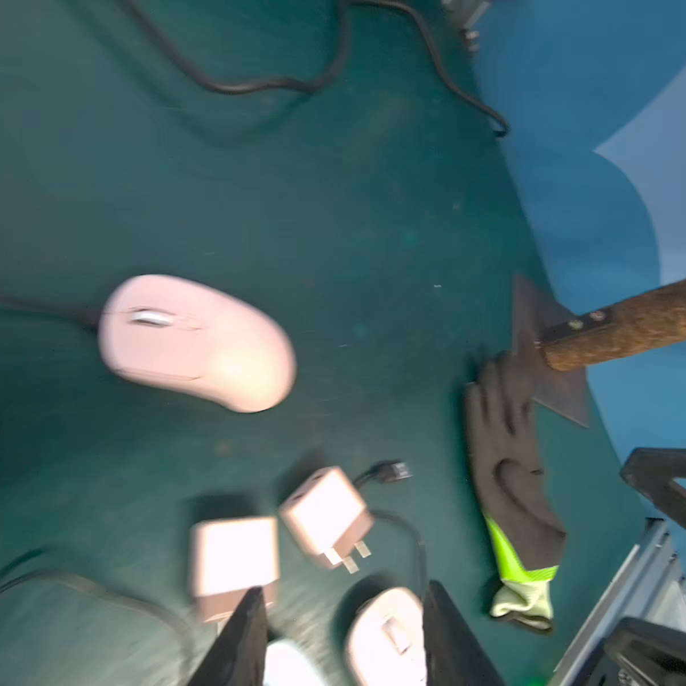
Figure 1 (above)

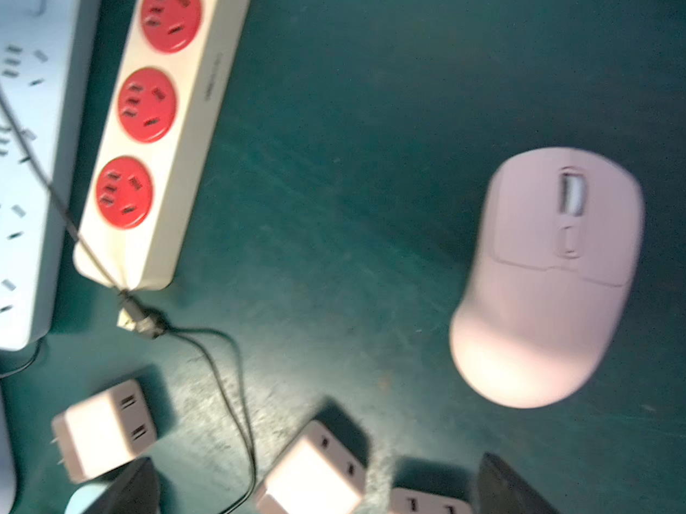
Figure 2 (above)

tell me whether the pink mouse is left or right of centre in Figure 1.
left
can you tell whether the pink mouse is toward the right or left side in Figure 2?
right
